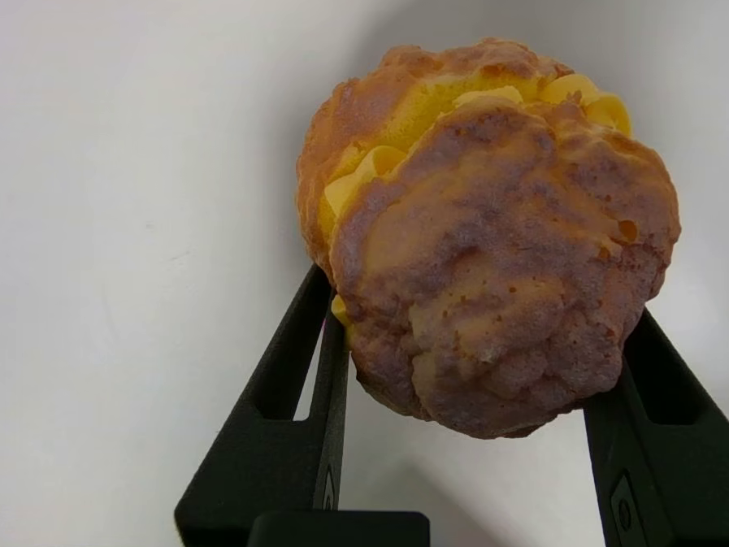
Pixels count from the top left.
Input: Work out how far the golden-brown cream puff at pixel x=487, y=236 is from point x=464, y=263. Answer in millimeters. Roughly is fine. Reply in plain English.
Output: Looks like 6mm.
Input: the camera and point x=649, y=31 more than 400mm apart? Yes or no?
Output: no
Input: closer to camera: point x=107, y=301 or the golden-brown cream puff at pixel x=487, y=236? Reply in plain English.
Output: The golden-brown cream puff at pixel x=487, y=236 is nearer the lens.
